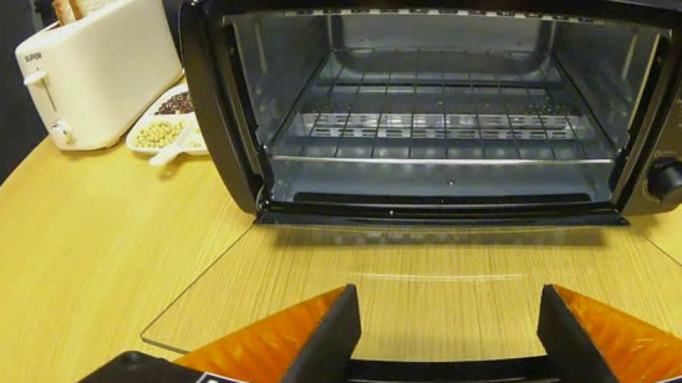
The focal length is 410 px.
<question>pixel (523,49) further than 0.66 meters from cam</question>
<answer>no</answer>
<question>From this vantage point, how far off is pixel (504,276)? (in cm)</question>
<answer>23.2 centimeters</answer>
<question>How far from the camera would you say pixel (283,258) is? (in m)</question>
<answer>0.273 meters</answer>
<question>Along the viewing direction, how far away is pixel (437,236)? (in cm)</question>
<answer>26.7 centimeters</answer>
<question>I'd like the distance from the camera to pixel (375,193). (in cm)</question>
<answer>25.9 centimeters</answer>
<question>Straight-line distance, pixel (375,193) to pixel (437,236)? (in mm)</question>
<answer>56 millimeters</answer>
